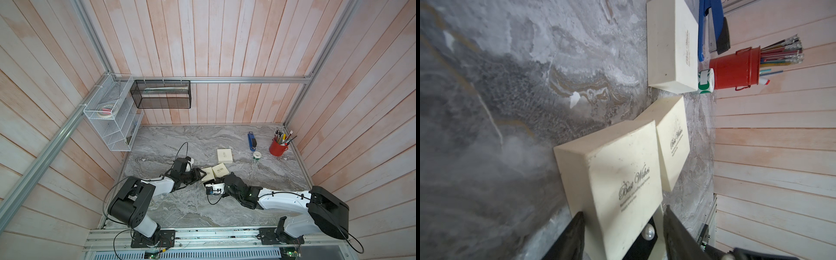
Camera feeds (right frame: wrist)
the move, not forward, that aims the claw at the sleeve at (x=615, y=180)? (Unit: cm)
left 0.5 / up 2.1
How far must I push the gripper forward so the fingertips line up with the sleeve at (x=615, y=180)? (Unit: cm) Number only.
0.8
